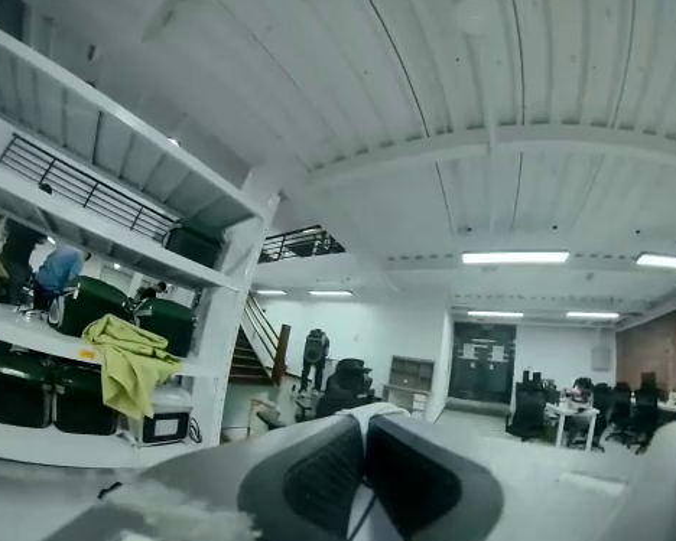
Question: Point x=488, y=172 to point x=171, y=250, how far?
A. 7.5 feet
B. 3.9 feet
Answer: A.

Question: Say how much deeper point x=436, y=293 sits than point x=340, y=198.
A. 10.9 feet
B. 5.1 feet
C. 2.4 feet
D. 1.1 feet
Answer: B.

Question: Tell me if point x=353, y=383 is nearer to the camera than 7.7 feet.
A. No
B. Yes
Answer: B.

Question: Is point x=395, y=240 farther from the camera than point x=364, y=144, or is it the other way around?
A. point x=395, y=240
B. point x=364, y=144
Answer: A.

